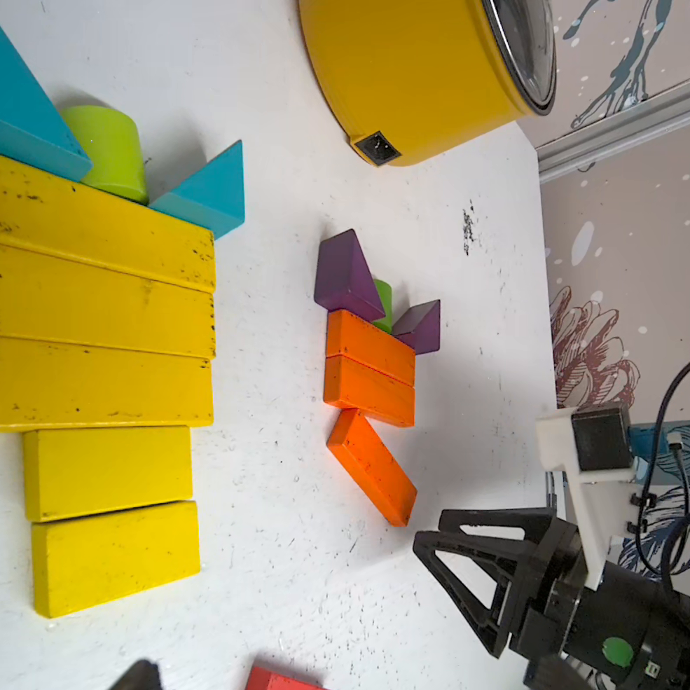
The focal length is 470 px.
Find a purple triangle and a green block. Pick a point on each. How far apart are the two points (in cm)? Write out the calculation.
Purple triangle: at (346, 287), depth ≈ 28.9 cm
Green block: at (104, 129), depth ≈ 19.0 cm
Offset across the image ≈ 10.4 cm
Depth offset = 28.9 - 19.0 = 9.9 cm
Straight-line distance = √(offset across the image² + depth offset²) = √(10.4² + 9.9²) = 14.4 cm
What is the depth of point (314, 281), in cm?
30.8
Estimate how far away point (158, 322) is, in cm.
20.3
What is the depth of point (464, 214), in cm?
51.1
